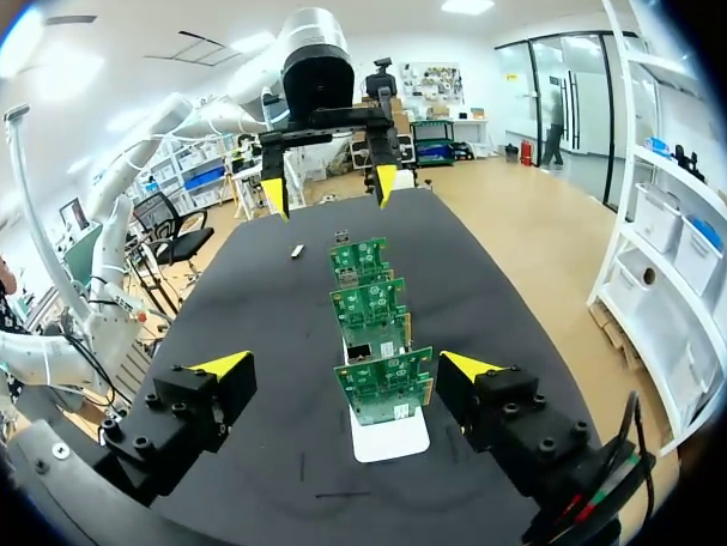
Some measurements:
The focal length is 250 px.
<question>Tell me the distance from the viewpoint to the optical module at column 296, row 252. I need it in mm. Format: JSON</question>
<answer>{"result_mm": 574}</answer>
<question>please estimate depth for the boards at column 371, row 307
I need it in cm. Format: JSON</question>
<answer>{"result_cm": 22.9}</answer>
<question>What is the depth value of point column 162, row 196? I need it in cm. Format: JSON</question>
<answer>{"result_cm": 157.9}</answer>
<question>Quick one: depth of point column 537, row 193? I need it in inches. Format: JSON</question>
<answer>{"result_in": 94.3}</answer>
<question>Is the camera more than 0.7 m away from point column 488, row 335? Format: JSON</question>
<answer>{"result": false}</answer>
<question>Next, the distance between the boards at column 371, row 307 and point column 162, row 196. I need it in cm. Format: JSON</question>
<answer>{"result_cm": 228.1}</answer>
